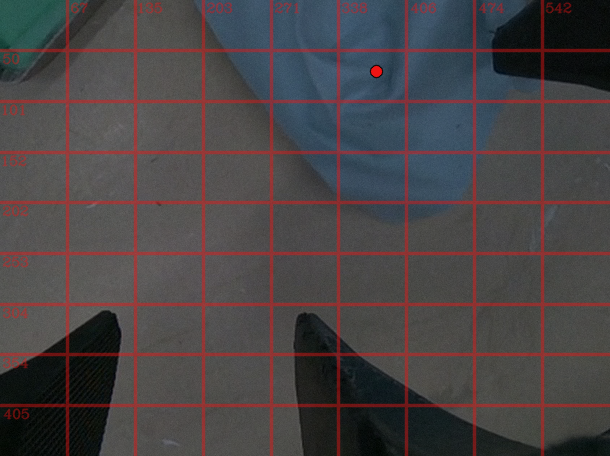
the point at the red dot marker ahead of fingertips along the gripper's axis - 9.4 centimetres.
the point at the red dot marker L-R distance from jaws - Right: 5.8 centimetres.
